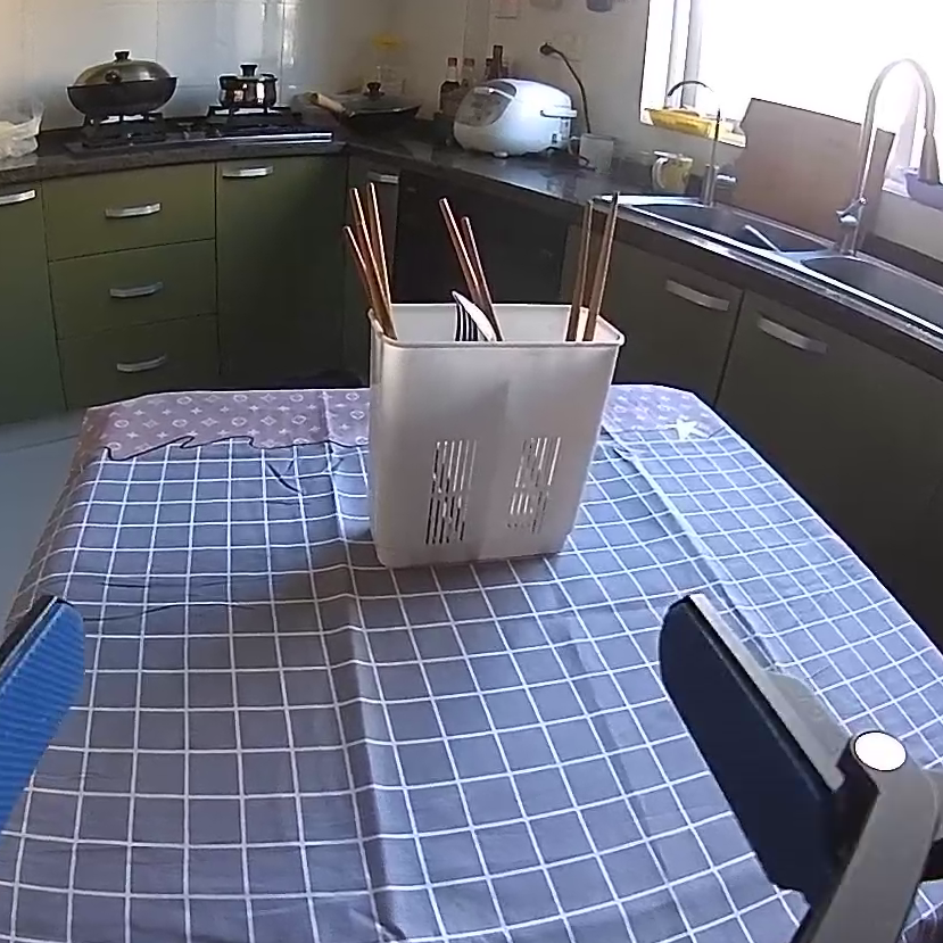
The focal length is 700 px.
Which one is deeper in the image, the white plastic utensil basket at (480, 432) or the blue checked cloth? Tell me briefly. The white plastic utensil basket, by depth.
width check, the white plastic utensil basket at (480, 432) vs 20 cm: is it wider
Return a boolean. false
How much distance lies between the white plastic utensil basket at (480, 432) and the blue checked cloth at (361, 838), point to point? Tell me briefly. That's roughly 23.1 cm.
